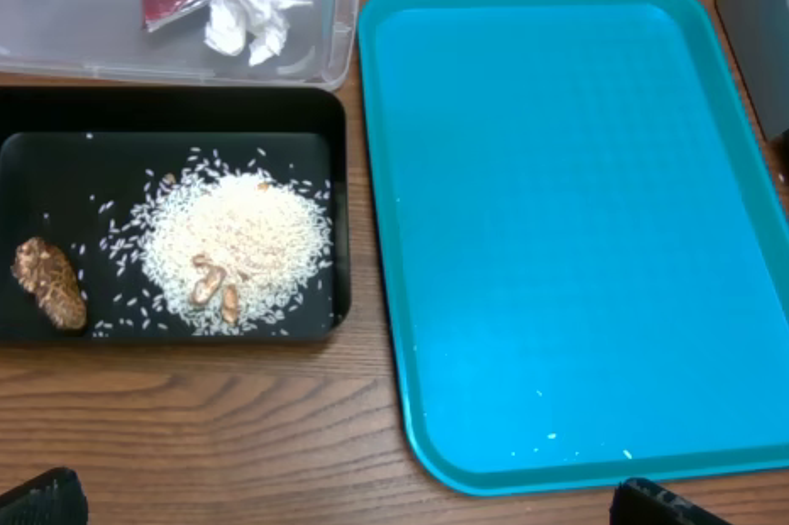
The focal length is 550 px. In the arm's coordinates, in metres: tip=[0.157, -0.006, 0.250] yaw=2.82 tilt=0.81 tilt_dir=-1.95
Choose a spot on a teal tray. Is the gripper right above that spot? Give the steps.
Teal tray: pixel (617, 348)
Going straight down, the gripper lands at: (321, 502)
Gap right in the picture ≈ 0.204 m
Gap up in the picture ≈ 0.104 m
Picture right, in the arm's axes = (cos(yaw), sin(yaw)) = (cos(2.82), sin(2.82)) = (-0.949, 0.316)
Picture up, in the arm's axes = (-sin(yaw), cos(yaw)) = (-0.316, -0.949)
Move = gap right × picture right + gap up × picture up = 0.204 × (-0.949, 0.316) + 0.104 × (-0.316, -0.949) = (-0.226, -0.034) m
Goal = tip + move = (0.157, -0.006) + (-0.226, -0.034) = (-0.069, -0.040) m
Distance to move = √((-0.226)² + (-0.034)²) = 0.229 m
Lined up (within 0.02 m)? 0.229 ≥ 0.02, so no
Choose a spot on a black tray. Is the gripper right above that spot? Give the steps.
Black tray: pixel (49, 144)
Going straight down, the gripper lands at: (321, 502)
Gap right in the picture ≈ -0.211 m
Gap up in the picture ≈ 0.250 m
Picture right, in the arm's axes = (cos(yaw), sin(yaw)) = (cos(2.82), sin(2.82)) = (-0.949, 0.316)
Picture up, in the arm's axes = (-sin(yaw), cos(yaw)) = (-0.316, -0.949)
Move = gap right × picture right + gap up × picture up = -0.211 × (-0.949, 0.316) + 0.250 × (-0.316, -0.949) = (0.121, -0.304) m
Goal = tip + move = (0.157, -0.006) + (0.121, -0.304) = (0.278, -0.310) m
Distance to move = √(0.121² + (-0.304)²) = 0.327 m
Lined up (within 0.02 m)? 0.327 ≥ 0.02, so no
